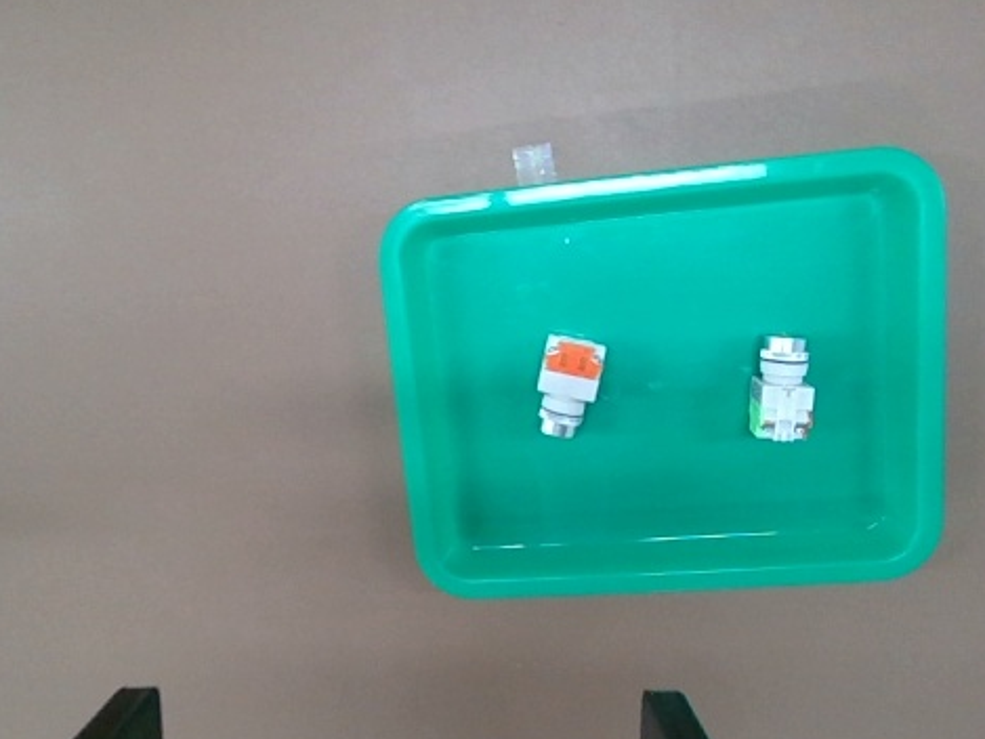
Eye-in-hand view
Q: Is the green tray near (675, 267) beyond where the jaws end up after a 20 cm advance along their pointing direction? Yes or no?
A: yes
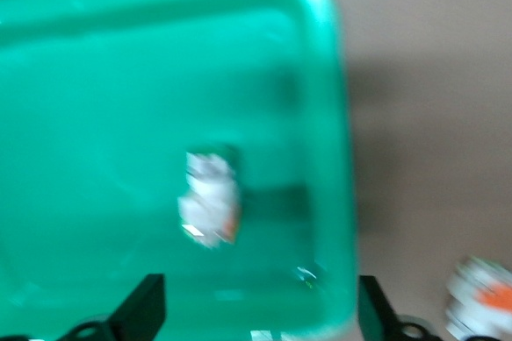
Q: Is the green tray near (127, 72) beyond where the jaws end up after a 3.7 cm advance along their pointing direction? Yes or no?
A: yes
